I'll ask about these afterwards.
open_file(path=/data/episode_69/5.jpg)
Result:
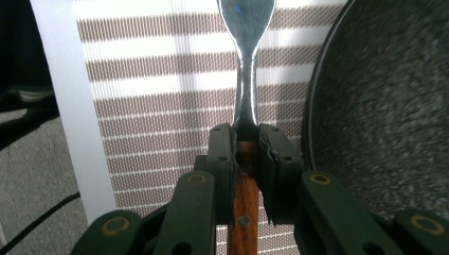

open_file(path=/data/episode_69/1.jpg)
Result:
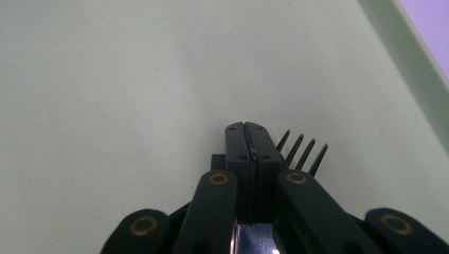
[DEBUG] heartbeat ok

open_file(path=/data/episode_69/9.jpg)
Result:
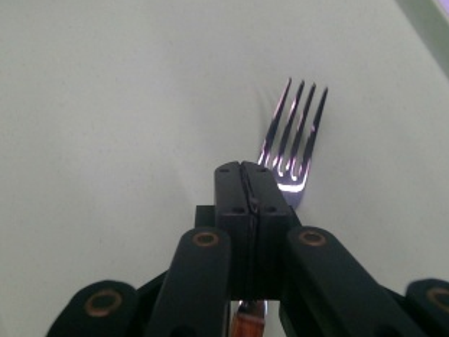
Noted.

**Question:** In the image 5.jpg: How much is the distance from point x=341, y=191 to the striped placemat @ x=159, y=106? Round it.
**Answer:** 12 centimetres

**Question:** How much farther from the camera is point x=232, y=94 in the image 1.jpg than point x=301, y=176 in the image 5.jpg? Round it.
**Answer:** 5 centimetres

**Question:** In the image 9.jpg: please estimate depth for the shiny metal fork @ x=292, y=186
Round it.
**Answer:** 15 centimetres

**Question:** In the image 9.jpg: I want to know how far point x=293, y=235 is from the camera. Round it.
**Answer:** 7 centimetres

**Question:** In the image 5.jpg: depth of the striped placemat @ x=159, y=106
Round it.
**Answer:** 15 centimetres

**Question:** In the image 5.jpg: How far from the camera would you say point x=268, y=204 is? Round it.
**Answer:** 8 centimetres

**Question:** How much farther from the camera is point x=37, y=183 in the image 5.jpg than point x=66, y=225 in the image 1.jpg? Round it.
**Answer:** 66 centimetres

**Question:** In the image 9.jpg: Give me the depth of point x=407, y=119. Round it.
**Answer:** 16 centimetres

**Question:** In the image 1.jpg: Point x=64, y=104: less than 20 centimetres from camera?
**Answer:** yes

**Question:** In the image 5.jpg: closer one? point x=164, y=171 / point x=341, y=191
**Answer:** point x=341, y=191

